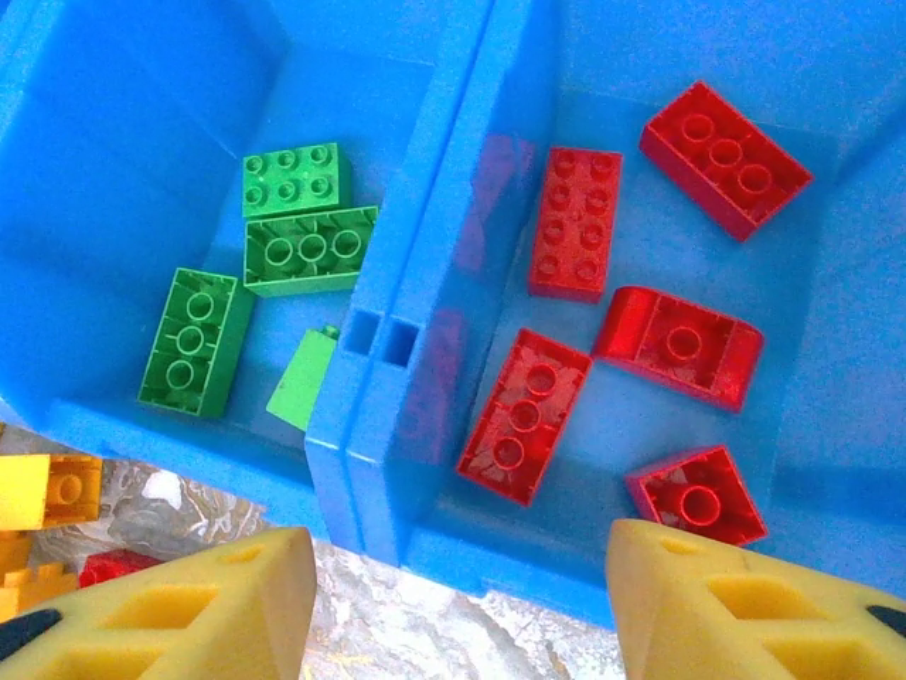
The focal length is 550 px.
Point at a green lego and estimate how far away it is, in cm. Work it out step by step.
Location: (306, 177)
Opposite edges: (243, 186), (350, 174)
Size in pixels = sqrt((350 - 243)^2 + (186 - 174)^2) = 108 px
Actual size ≈ 5.1 cm
Distance = focal length * actual size / size in pixels = 550 * 5.1 / 108 = 26.0 cm
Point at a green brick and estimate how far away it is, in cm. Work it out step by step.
Location: (205, 318)
Opposite edges: (179, 411), (216, 276)
Size in pixels = sqrt((216 - 179)^2 + (411 - 276)^2) = 140 px
Actual size ≈ 6.4 cm
Distance = focal length * actual size / size in pixels = 550 * 6.4 / 140 = 25.1 cm
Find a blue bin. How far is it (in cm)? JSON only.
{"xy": [571, 71], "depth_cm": 26.2}
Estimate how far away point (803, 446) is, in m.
0.21
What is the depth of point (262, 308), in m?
0.27
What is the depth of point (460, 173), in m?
0.15
